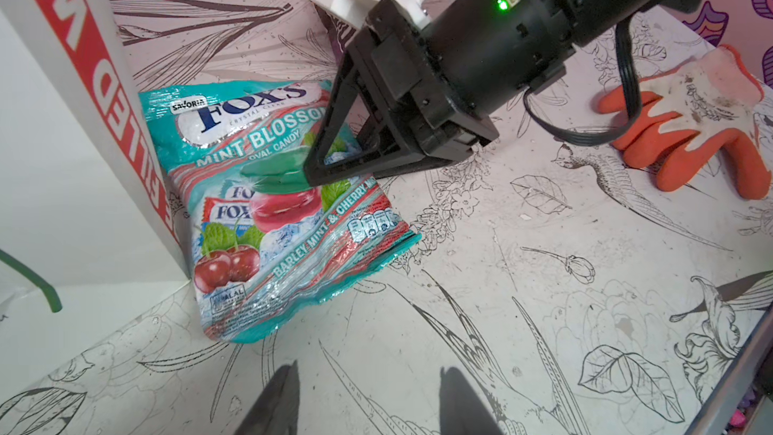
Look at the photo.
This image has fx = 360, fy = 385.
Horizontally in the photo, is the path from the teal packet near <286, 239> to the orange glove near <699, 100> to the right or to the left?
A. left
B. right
B. right
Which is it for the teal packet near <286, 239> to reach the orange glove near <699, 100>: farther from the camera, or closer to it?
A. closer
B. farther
B. farther
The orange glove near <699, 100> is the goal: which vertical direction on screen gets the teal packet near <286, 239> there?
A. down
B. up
B. up
